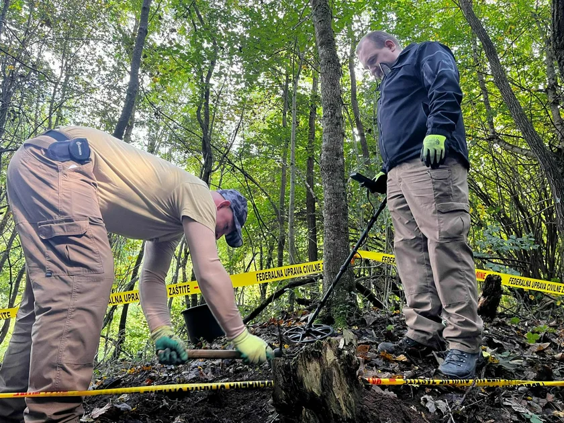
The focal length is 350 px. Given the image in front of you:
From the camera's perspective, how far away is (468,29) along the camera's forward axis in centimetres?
798

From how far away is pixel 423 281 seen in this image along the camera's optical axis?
2668mm

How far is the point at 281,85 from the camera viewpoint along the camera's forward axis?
8.45 m

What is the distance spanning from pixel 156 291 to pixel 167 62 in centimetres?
711

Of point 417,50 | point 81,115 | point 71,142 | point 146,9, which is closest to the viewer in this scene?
point 71,142

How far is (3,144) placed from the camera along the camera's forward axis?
8.09 meters

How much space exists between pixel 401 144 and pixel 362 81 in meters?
8.55

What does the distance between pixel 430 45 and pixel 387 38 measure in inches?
16.8

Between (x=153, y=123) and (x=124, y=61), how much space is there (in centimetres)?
167

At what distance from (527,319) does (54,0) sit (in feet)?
36.7

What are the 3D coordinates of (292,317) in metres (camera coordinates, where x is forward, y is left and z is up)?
(4.32, -0.13, -1.29)

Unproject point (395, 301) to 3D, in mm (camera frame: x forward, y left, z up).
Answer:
(5699, -1821, -1453)

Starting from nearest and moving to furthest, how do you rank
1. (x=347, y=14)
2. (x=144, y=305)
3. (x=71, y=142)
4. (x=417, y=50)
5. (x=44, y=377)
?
1. (x=44, y=377)
2. (x=71, y=142)
3. (x=144, y=305)
4. (x=417, y=50)
5. (x=347, y=14)

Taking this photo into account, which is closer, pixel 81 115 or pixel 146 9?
pixel 146 9

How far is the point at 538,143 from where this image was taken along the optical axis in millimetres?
4570

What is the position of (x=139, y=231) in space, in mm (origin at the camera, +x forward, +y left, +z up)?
(2094, 840, -117)

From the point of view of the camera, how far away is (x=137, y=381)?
281 cm

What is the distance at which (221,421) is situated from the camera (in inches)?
75.4

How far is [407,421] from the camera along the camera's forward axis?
169cm

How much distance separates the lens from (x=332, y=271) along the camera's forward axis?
355cm

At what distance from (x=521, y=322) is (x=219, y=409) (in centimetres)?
395

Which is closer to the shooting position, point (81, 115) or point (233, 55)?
point (233, 55)
